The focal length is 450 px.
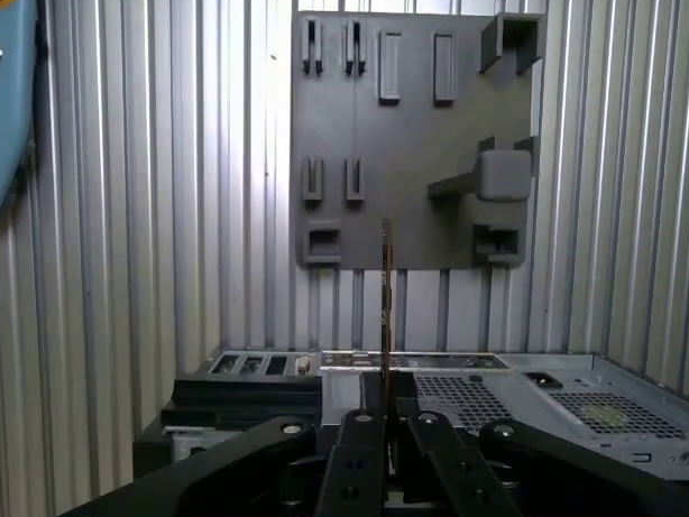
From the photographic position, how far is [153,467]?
23.2cm

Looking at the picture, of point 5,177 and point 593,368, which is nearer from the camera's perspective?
point 5,177

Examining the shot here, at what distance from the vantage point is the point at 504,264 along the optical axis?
0.40m

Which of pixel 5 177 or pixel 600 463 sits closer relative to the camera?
pixel 600 463

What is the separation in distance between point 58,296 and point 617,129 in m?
0.52

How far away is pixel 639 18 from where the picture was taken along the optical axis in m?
0.39

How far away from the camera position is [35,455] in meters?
0.40

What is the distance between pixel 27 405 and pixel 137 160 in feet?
0.79

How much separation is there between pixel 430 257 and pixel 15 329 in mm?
369

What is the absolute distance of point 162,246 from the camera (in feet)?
1.26

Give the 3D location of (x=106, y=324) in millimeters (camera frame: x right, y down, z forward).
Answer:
(-209, 58, 388)

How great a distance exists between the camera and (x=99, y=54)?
0.37 metres

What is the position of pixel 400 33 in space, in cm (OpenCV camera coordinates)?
(4.6, -18.5, 36.4)

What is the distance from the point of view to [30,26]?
13.07 inches

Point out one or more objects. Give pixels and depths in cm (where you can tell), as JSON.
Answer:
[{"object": "ram", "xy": [386, 296]}, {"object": "tray", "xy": [412, 139], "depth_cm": 38.0}]

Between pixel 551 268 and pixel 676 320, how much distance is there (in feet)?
0.44

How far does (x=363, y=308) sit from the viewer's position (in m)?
0.40
